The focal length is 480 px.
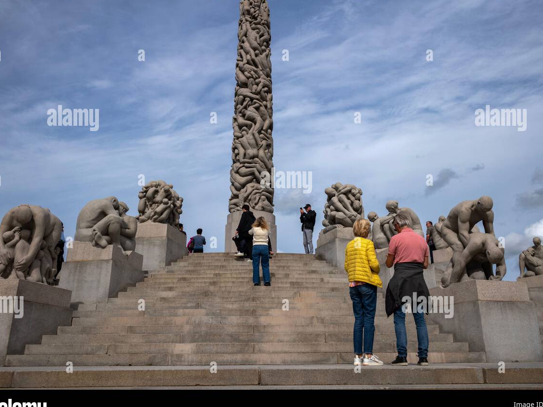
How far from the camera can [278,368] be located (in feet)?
16.4

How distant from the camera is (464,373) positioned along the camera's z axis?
15.8 feet

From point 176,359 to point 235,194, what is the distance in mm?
13809

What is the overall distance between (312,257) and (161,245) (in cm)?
455

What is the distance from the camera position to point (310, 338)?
7.52m

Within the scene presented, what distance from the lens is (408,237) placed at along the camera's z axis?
5.69 meters

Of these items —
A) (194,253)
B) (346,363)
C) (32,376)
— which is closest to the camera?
(32,376)

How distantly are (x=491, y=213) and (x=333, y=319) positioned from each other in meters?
3.43

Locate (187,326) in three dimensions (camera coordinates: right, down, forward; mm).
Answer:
(-1399, 2042, 7948)

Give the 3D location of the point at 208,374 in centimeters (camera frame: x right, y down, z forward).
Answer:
(-63, 171, 479)

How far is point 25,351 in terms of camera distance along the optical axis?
758 cm

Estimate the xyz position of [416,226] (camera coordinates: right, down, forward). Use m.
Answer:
(3.68, 0.59, 11.92)

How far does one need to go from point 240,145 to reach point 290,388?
55.9 feet

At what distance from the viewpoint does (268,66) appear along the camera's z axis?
2221 centimetres

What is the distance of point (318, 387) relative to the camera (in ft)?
14.5

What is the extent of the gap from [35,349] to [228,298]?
3.50 meters

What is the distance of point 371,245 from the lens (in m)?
5.74

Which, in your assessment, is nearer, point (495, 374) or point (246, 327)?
point (495, 374)

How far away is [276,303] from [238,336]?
1.76m

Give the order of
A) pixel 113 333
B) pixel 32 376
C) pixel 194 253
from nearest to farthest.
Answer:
pixel 32 376 < pixel 113 333 < pixel 194 253

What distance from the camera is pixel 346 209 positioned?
14.4 meters

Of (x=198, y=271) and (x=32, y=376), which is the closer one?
(x=32, y=376)
